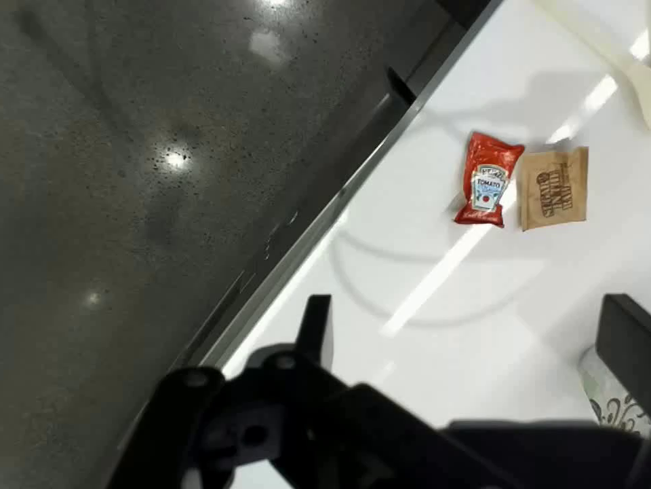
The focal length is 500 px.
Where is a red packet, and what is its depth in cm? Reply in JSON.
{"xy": [491, 157], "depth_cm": 35.8}
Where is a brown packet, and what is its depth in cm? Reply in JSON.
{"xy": [551, 172], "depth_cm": 36.0}
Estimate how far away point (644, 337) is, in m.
0.133
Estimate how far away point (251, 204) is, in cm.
130.7
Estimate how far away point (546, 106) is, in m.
0.349
